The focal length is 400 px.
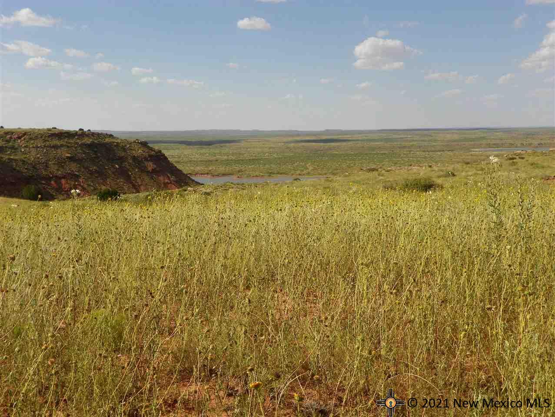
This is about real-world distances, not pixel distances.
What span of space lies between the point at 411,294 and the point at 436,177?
17.4 m

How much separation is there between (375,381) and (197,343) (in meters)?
1.32

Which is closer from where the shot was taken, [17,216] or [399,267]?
[399,267]

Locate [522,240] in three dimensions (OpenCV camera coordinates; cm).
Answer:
(266, 35, 438)

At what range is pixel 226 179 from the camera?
59656 millimetres

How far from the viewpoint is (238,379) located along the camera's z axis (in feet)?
9.08

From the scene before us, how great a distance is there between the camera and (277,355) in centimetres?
288

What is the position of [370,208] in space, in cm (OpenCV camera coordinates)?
(182, 0, 788)

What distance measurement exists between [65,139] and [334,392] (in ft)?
141

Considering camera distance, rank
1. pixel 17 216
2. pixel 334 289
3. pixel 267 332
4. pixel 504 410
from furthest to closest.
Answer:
1. pixel 17 216
2. pixel 334 289
3. pixel 267 332
4. pixel 504 410

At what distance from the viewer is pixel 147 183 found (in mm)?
38750

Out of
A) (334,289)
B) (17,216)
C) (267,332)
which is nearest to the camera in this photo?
(267,332)

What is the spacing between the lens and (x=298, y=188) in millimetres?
17594

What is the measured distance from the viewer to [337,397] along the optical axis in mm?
2713

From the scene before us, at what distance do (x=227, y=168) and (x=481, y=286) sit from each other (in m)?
71.0

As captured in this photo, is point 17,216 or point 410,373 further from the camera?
point 17,216

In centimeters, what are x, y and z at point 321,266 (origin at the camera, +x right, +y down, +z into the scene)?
(52, 68, 475)

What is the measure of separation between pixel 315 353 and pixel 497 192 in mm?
3261

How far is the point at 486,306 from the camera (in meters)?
2.90

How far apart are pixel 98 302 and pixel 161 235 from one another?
178 centimetres

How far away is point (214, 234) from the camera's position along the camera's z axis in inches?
222

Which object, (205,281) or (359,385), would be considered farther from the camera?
(205,281)

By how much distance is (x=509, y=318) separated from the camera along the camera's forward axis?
3.50 meters
